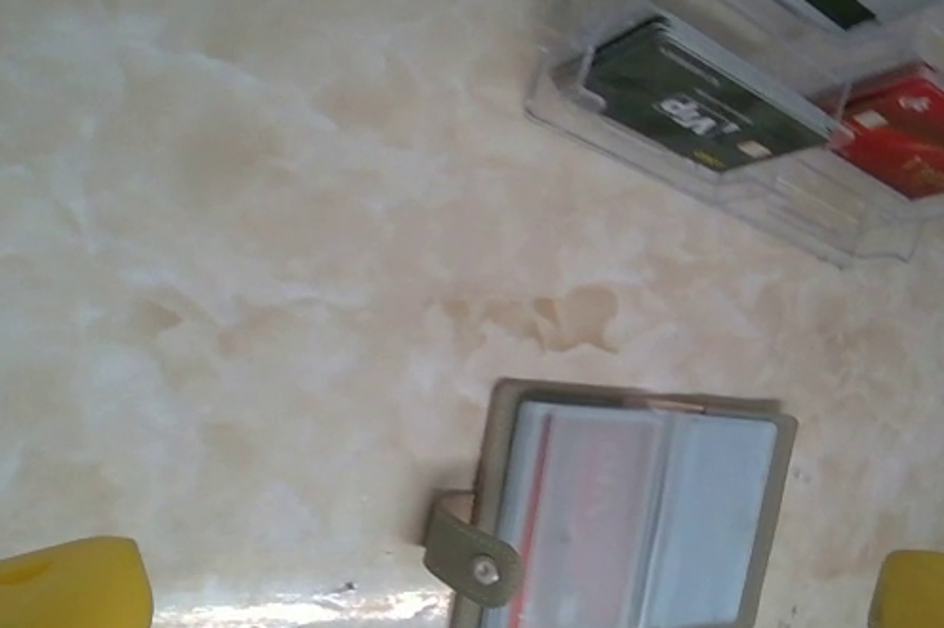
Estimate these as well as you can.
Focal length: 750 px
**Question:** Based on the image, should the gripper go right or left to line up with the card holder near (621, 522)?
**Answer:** Right

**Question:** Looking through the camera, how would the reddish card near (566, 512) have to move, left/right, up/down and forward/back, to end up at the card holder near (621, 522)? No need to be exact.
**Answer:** Right: 1 inch; down: 0 inches; forward: 1 inch

